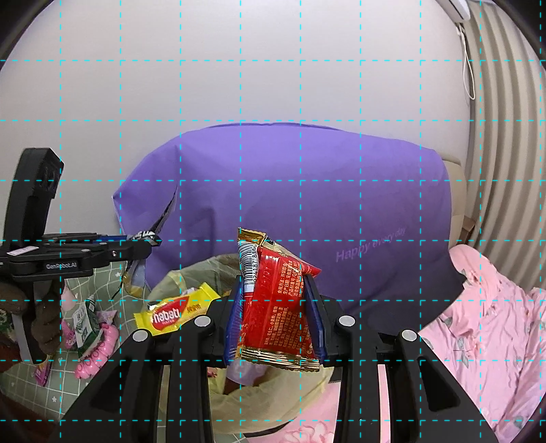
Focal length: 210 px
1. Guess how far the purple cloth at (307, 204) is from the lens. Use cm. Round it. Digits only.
37
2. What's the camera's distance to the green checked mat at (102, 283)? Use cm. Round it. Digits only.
32
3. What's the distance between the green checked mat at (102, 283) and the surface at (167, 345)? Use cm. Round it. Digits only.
42
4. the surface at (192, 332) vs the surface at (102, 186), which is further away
surface at (102, 186)
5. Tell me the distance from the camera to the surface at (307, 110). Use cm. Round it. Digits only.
42
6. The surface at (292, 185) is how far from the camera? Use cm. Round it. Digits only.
36
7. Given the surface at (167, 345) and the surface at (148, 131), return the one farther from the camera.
surface at (148, 131)
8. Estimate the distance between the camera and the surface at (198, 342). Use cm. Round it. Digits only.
6
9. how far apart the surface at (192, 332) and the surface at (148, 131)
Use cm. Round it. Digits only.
40
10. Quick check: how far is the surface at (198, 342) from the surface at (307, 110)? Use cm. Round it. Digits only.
48
